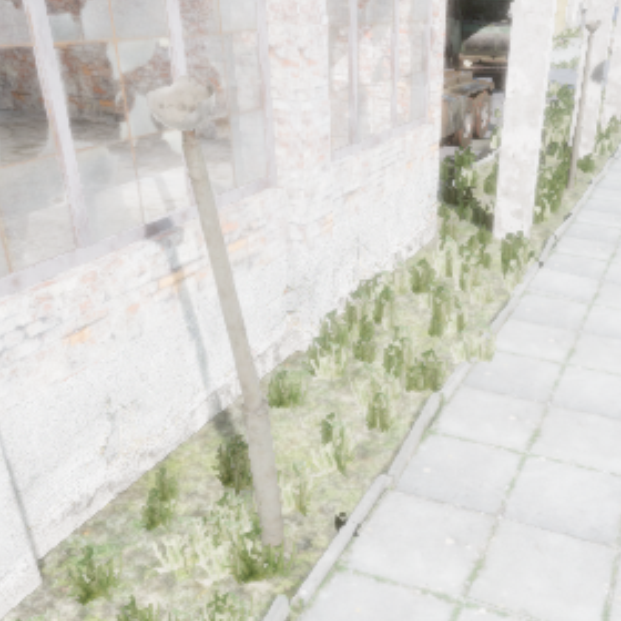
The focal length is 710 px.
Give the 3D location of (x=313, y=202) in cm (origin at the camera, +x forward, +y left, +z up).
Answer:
(789, -11, 111)

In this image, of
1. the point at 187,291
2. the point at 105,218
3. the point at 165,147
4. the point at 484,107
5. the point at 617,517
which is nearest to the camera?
the point at 617,517

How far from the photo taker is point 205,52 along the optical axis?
1294cm

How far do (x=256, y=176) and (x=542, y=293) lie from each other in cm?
448

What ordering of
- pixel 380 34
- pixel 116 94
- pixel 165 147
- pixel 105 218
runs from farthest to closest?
pixel 116 94 > pixel 165 147 > pixel 380 34 > pixel 105 218

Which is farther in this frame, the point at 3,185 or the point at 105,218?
the point at 3,185

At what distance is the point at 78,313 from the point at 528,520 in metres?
3.77

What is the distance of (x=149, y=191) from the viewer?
1020 centimetres

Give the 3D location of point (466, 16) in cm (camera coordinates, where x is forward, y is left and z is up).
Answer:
(2969, -662, 1185)

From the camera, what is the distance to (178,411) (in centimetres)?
674

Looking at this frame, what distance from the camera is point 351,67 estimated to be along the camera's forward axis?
29.2ft

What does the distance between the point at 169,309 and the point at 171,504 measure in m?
1.63

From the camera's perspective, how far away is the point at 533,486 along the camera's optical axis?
5889 millimetres

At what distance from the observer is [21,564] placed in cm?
514

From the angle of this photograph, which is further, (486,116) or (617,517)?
(486,116)

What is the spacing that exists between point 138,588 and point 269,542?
0.93m

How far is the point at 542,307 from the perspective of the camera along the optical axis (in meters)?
9.48

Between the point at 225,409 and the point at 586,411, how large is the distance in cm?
371

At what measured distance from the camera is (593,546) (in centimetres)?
513

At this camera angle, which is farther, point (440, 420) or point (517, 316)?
point (517, 316)

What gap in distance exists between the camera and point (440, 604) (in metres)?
4.76

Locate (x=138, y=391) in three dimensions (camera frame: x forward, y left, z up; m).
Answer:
(6.23, 1.34, -0.70)

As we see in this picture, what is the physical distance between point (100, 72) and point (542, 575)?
1221 cm
